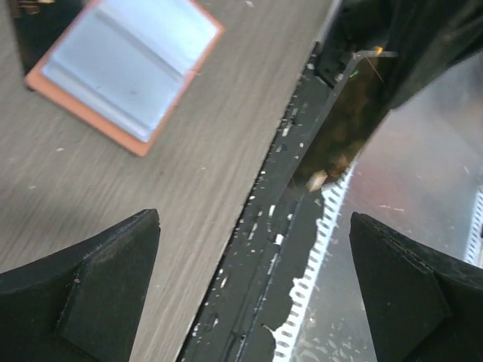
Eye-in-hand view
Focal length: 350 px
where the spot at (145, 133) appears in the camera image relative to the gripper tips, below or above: Above.
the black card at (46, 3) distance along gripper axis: 197 mm.
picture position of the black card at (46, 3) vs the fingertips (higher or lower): Higher.
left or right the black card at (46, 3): Left.
